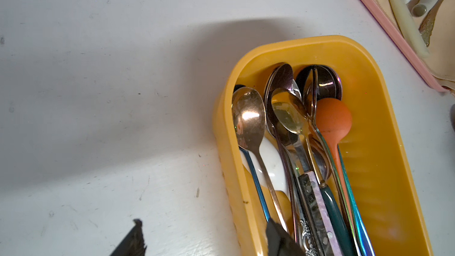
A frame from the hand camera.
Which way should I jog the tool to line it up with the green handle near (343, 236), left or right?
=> The lateral correction needed for the green handle near (343, 236) is to the right.
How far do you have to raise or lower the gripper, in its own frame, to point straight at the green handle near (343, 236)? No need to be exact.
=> For the arm to point straight at the green handle near (343, 236), its up/down shift in the tool frame is 10 cm down.
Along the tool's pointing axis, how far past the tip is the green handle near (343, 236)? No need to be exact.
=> The axial distance from the jaws to the green handle near (343, 236) is 7 cm.
